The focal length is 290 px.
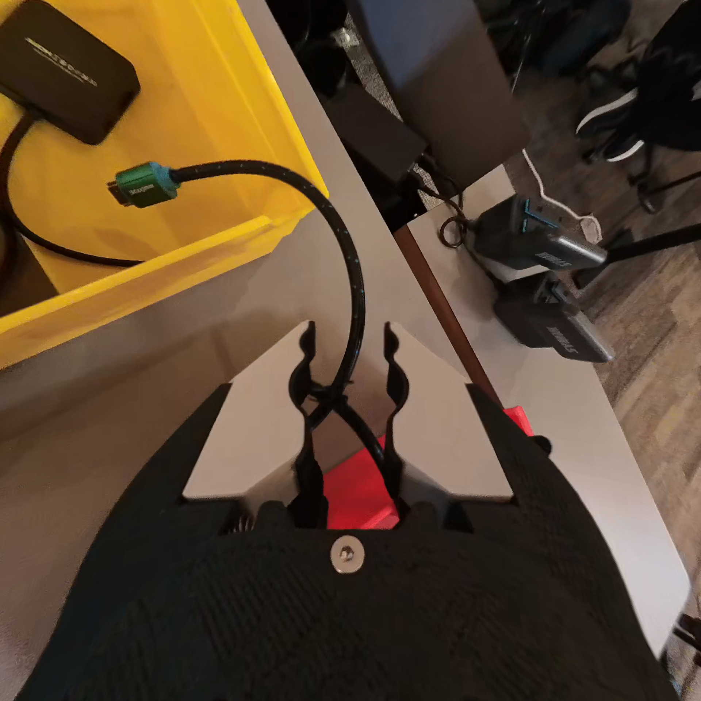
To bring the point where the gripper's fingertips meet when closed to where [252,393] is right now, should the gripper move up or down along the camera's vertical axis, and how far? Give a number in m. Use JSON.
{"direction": "down", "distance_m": 0.027}

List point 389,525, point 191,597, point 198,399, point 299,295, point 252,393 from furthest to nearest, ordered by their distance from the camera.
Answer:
point 299,295, point 198,399, point 389,525, point 252,393, point 191,597

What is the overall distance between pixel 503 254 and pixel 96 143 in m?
0.338

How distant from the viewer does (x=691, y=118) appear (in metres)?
1.162

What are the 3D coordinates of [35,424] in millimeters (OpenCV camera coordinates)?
(-196, 46, 183)

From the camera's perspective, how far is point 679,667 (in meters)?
1.675

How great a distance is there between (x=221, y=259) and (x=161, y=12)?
0.155 metres

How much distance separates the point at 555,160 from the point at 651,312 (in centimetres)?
107.1

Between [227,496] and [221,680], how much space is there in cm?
2.9

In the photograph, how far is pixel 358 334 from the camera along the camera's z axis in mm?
134

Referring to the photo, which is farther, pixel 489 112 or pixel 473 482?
pixel 489 112

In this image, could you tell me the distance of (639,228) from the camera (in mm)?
1708

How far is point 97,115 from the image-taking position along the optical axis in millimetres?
186

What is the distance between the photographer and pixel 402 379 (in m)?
0.098

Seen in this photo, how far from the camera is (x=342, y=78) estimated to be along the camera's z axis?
292mm

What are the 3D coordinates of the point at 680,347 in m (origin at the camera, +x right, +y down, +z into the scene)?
(2.044, -0.017, 1.824)

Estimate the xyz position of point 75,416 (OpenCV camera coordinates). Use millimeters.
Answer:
(-178, 43, 190)

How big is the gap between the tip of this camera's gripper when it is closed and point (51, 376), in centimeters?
19.5

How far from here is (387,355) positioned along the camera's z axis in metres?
0.128

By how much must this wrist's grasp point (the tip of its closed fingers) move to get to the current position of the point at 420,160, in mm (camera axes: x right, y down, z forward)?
(74, -186, 156)

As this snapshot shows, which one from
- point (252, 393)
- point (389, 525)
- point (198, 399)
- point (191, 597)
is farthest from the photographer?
point (198, 399)

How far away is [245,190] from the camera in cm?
22.3

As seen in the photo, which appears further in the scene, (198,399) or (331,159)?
(331,159)

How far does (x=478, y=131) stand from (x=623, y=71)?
2.252 metres

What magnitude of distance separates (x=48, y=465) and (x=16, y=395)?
0.155 feet

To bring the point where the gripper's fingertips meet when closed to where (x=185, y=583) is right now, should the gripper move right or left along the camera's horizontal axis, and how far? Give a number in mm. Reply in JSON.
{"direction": "left", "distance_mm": 26}

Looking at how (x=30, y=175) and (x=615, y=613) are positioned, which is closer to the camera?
(x=615, y=613)
